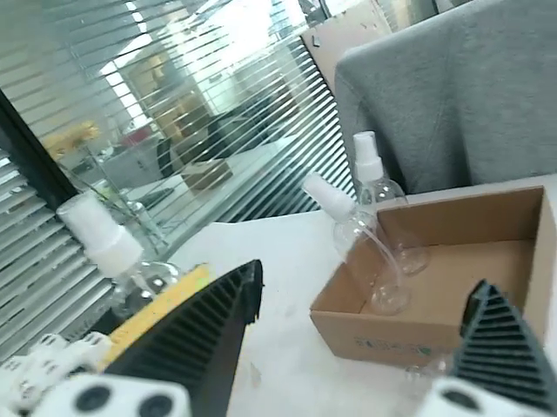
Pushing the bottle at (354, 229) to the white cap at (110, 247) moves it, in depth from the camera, closer
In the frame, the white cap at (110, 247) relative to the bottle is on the left.
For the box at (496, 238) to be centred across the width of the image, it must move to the left.
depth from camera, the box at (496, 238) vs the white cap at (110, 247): farther
